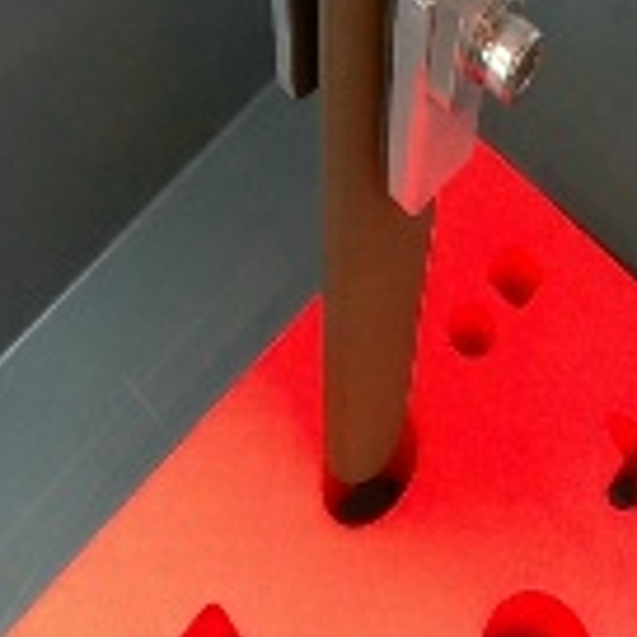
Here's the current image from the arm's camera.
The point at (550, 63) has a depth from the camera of 32.7 cm.
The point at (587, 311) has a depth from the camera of 25.8 cm.
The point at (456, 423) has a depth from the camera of 24.4 cm.
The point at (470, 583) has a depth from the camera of 22.4 cm.
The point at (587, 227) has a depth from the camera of 32.7 cm.
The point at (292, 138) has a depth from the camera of 36.1 cm.
